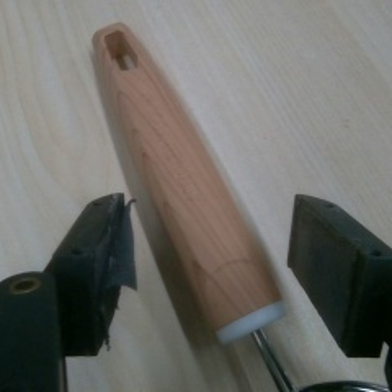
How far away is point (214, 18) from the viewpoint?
6.08 inches

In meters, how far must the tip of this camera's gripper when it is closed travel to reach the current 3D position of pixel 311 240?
0.035

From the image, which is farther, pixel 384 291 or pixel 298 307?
pixel 298 307

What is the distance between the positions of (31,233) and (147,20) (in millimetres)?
100

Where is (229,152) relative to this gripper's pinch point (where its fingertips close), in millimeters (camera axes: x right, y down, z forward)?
(10, -23, 21)

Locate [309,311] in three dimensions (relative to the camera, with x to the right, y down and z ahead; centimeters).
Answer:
(3.7, 3.8, 11.8)

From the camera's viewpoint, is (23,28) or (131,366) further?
(23,28)

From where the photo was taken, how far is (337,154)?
0.454 feet

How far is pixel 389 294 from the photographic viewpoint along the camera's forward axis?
69 mm

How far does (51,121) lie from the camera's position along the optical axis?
131mm

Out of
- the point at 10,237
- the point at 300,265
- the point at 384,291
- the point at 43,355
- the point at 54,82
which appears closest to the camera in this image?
the point at 43,355

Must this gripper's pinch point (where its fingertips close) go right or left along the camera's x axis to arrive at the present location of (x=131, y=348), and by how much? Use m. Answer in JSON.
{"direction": "left", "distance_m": 0.022}

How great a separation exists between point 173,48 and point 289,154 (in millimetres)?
65

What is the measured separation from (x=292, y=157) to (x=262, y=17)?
0.068 meters

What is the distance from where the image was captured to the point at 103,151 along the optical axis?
0.424 ft

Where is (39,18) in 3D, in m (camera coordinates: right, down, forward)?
(-0.066, -0.075, 0.146)

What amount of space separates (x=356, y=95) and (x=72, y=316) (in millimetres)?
137

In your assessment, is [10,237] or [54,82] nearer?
[10,237]

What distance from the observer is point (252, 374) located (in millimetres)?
110

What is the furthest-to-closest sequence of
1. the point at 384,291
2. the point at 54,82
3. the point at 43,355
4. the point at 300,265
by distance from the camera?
the point at 54,82 → the point at 300,265 → the point at 384,291 → the point at 43,355

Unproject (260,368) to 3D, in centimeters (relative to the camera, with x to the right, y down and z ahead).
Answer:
(2.0, 5.3, 11.1)

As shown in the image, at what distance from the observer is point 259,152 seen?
135mm

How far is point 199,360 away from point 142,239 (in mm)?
42

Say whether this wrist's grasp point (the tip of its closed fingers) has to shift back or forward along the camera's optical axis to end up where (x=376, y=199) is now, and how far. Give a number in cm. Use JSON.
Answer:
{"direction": "forward", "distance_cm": 2.1}

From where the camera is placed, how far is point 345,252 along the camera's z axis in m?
0.075

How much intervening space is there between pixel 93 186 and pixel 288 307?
78 millimetres

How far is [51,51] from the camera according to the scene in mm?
141
